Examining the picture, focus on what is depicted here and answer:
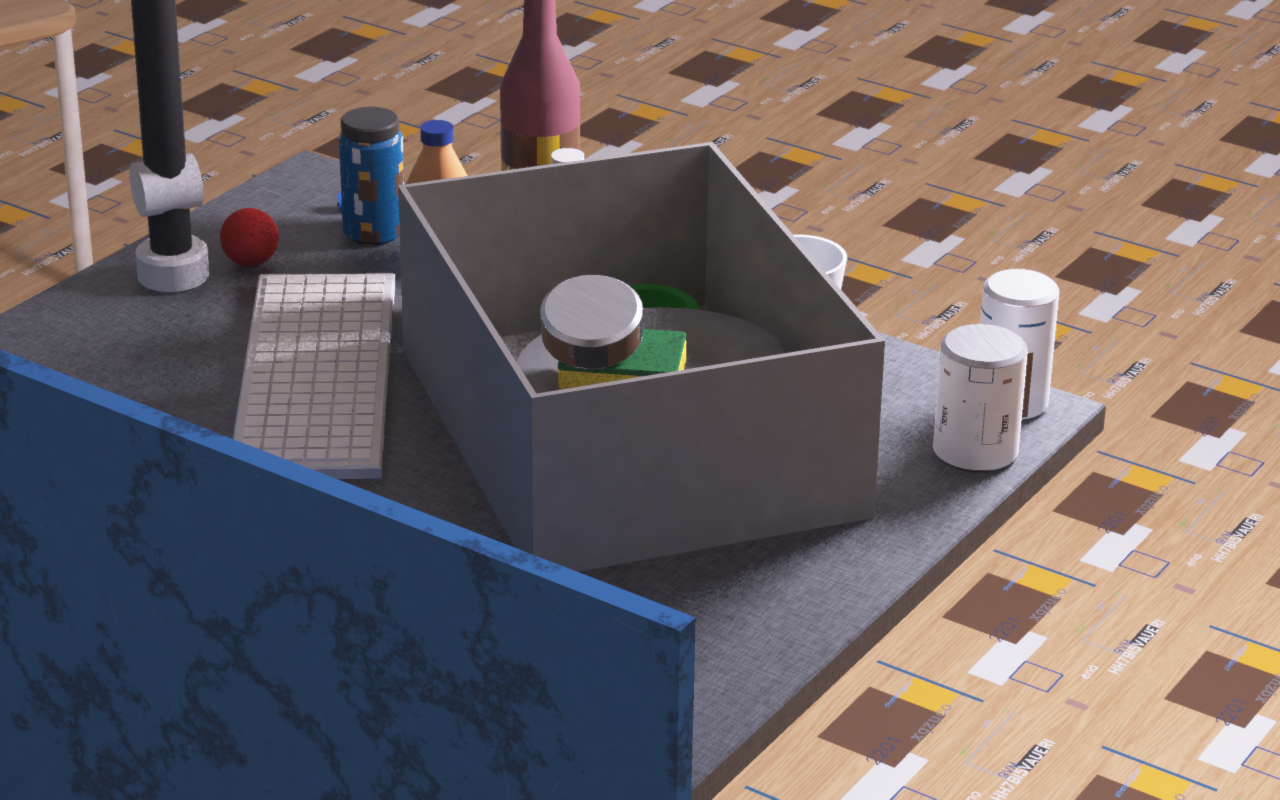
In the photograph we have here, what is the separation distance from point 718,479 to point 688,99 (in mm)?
2810

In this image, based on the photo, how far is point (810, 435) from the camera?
93.06 inches

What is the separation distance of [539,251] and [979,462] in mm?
463

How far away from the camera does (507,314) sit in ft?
8.787

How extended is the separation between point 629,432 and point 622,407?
0.025 m

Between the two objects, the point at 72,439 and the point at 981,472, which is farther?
the point at 981,472

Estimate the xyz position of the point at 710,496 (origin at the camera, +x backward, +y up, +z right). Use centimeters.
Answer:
(-236.0, -7.9, 5.8)

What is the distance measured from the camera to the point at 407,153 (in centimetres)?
489.4

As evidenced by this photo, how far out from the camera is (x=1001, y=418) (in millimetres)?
2465

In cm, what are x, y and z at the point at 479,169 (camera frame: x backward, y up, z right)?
(-484.3, 38.6, -26.9)

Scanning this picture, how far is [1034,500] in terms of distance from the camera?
12.974ft

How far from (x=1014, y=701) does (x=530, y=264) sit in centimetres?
116.2

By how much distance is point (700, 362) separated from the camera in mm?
2488

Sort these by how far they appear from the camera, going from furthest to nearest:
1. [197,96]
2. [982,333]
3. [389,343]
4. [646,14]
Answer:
[646,14], [197,96], [389,343], [982,333]

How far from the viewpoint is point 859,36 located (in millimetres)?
5356

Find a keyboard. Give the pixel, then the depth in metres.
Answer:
(319, 371), 2.599 metres

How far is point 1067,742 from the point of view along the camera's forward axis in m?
3.478

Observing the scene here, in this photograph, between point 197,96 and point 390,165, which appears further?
point 197,96
